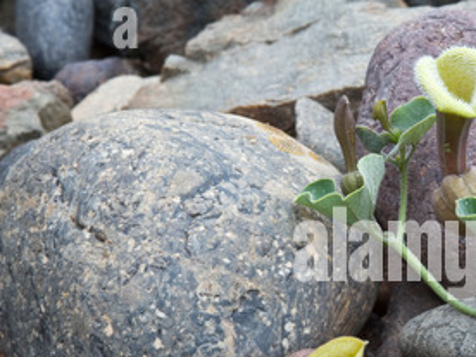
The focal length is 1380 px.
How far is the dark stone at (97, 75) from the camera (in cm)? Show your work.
Opposite edges: (66, 88), (125, 58)
True span ≈ 2.7 cm
Span in pixels = √((125 − 66)² + (88 − 58)²) = 66 px
Distance = focal length × true span ÷ span in pixels = 1380 × 2.7 ÷ 66 = 56.5 cm
